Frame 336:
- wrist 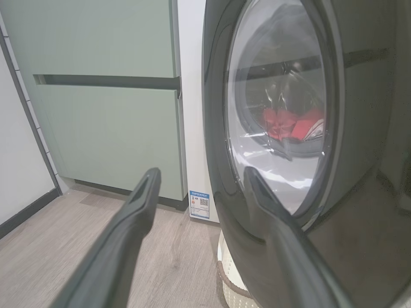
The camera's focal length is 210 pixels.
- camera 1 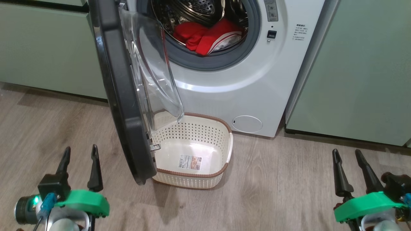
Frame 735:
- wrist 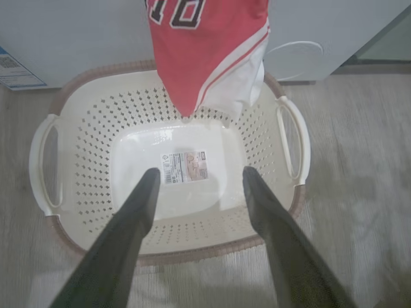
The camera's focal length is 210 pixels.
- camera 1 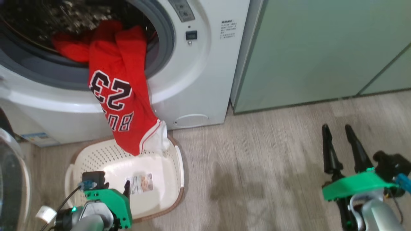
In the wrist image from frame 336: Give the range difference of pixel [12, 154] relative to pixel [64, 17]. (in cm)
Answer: Around 17.8 centimeters
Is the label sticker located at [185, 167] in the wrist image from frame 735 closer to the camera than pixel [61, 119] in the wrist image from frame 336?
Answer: Yes
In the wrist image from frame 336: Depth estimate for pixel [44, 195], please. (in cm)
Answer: Around 90.2 centimeters
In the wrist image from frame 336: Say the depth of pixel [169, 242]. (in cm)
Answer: Around 71.7 centimeters
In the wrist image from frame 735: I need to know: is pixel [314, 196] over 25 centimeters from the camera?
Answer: Yes
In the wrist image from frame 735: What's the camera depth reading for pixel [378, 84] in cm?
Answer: Around 51.6 centimeters
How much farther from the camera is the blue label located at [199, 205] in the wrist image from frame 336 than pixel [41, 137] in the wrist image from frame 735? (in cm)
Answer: 47.0 centimeters
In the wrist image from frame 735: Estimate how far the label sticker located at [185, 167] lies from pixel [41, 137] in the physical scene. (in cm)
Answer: Around 22.6 centimeters
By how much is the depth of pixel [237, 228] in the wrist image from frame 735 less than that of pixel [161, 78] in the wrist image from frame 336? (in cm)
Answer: 32.3 centimeters
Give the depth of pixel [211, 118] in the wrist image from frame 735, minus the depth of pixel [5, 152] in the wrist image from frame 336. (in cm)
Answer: -31.6 centimeters
